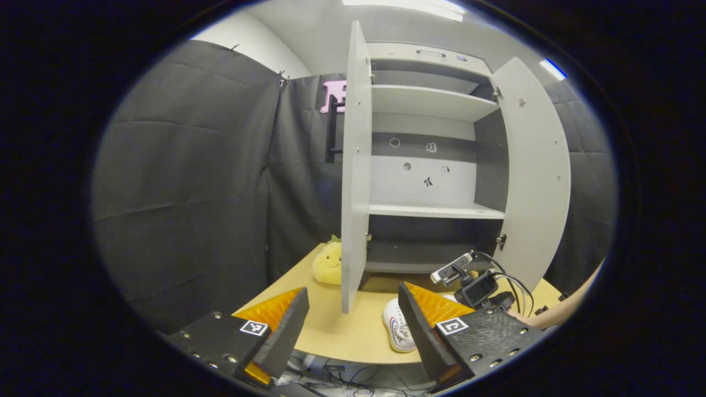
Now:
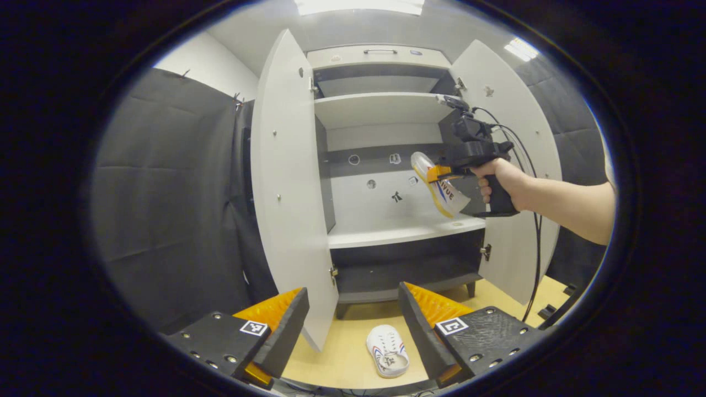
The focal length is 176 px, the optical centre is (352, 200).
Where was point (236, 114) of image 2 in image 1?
[281, 89]
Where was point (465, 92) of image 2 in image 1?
[501, 99]
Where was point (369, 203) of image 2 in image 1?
[403, 184]
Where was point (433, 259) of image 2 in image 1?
[451, 244]
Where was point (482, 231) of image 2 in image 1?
[500, 222]
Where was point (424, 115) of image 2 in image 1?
[462, 114]
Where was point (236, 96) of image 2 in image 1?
[281, 73]
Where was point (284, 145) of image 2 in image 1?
[359, 115]
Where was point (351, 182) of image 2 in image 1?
[389, 161]
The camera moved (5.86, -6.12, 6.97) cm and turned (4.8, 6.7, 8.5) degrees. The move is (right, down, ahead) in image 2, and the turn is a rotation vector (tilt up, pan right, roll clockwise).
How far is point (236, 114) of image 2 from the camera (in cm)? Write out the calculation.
Same point in image 1: (281, 89)
Lens distortion: too large to triangulate
Depth by eye ≈ 97.3 cm
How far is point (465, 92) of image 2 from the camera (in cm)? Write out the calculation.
Same point in image 1: (501, 99)
Lens distortion: too large to triangulate
Depth by eye ≈ 38.3 cm
